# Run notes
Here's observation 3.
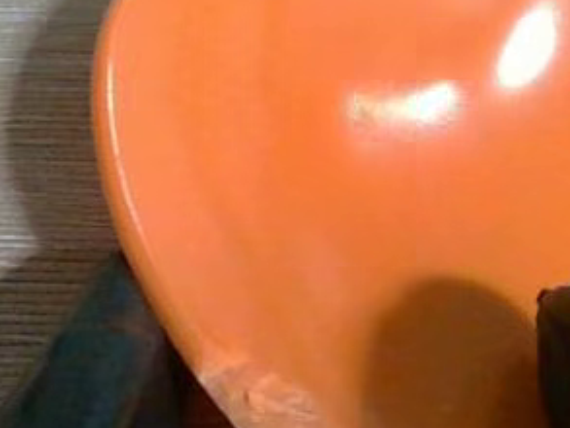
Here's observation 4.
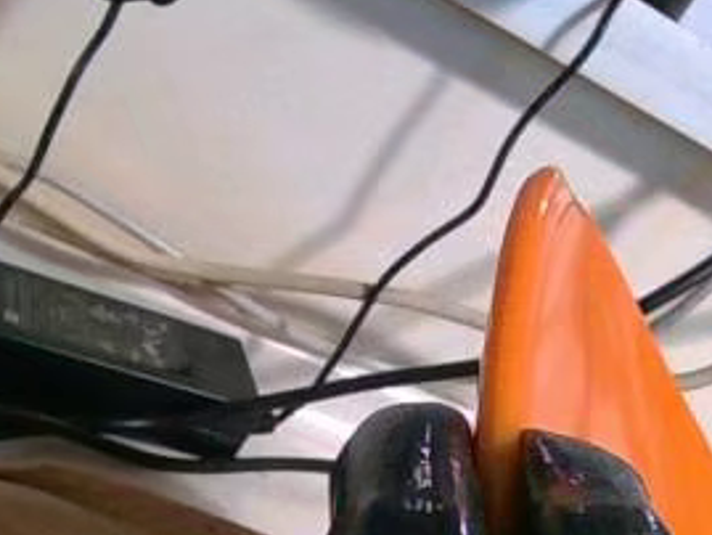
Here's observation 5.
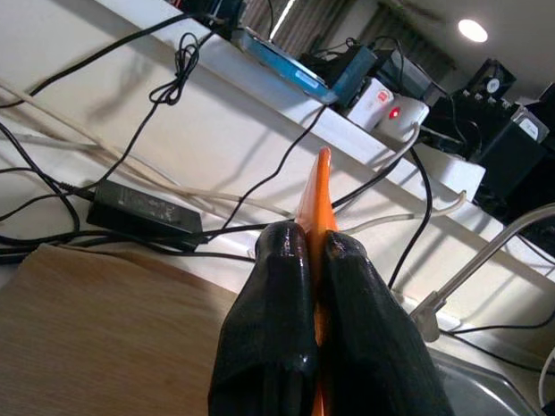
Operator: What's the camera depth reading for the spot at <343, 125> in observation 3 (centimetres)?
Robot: Approx. 12.0 centimetres
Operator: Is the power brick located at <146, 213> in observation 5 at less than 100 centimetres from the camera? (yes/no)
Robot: Yes
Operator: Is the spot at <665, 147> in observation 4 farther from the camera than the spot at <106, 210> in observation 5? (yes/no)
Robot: Yes
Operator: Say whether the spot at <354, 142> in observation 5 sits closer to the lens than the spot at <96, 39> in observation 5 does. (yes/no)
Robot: No
